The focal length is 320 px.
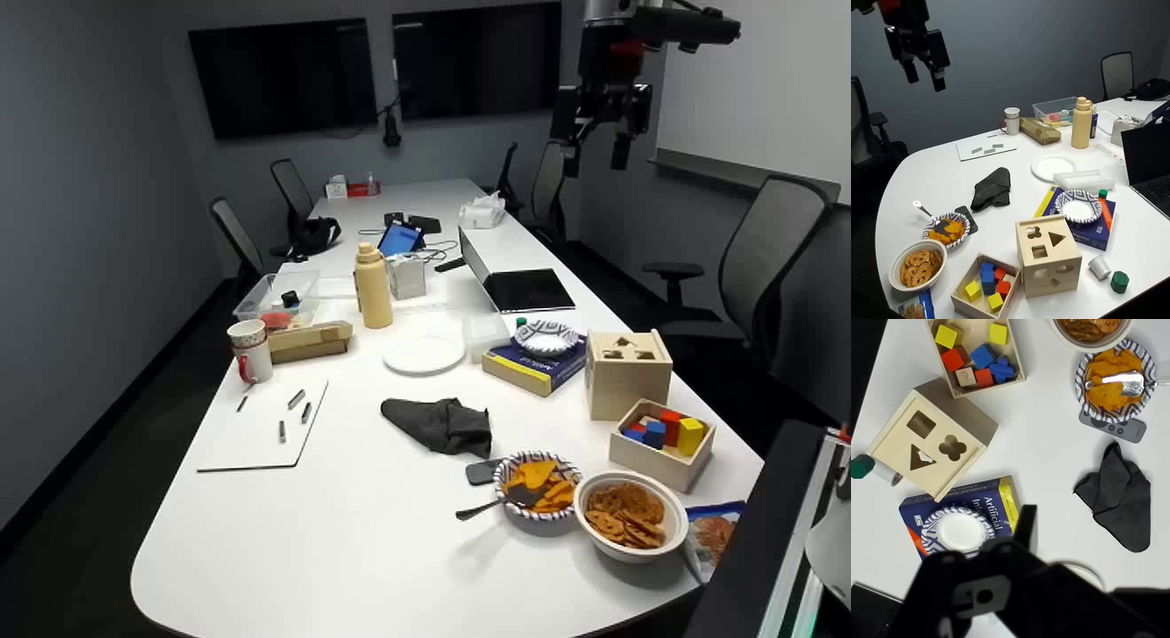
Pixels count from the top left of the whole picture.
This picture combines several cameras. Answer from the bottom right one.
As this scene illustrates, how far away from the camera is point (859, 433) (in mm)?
709

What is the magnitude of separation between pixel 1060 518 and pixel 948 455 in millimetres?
310

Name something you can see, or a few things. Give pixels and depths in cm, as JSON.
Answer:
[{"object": "folded black cloth", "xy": [1123, 505], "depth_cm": 67.6}]

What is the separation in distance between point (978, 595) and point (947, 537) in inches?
24.77

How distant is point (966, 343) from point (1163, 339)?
36.4 centimetres

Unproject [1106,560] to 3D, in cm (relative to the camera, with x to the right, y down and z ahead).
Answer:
(24.0, 20.6, 78.6)

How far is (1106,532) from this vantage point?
0.752 meters

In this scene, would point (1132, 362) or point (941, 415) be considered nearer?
point (941, 415)

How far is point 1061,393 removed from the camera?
2.073 feet

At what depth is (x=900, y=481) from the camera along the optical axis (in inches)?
29.40

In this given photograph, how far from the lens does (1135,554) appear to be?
771mm

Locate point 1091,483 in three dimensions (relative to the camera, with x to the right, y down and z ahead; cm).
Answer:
(17.4, 1.1, 67.7)

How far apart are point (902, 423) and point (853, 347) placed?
1030 mm

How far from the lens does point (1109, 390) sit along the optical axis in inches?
23.37

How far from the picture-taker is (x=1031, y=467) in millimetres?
702

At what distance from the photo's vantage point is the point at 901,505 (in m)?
0.731

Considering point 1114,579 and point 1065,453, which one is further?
point 1114,579

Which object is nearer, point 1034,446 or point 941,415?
point 941,415
